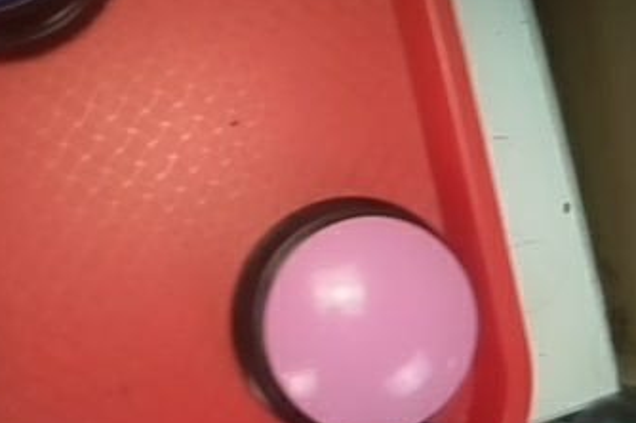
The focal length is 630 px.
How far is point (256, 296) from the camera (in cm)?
20.4
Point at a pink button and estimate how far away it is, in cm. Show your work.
Position in the image: (368, 322)
Opposite edges: (263, 325), (477, 325)
Span in pixels = 477 - 263 = 214 px
Actual span ≈ 7.1 cm
Distance from the camera = focal length × actual span / span in pixels = 630 × 7.1 / 214 = 20.9 cm
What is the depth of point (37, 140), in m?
0.210
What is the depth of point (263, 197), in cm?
22.8
